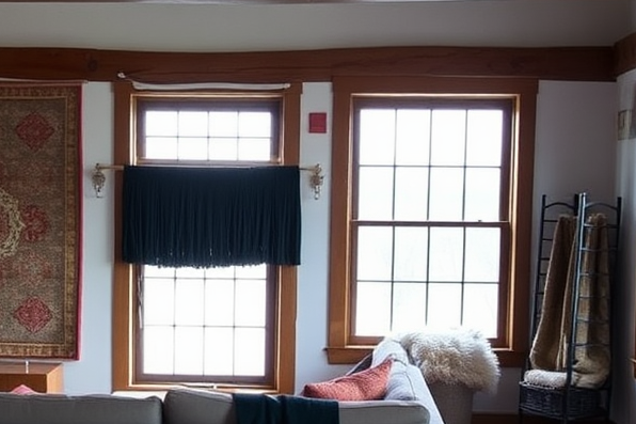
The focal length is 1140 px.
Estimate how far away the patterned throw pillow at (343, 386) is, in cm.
467.6
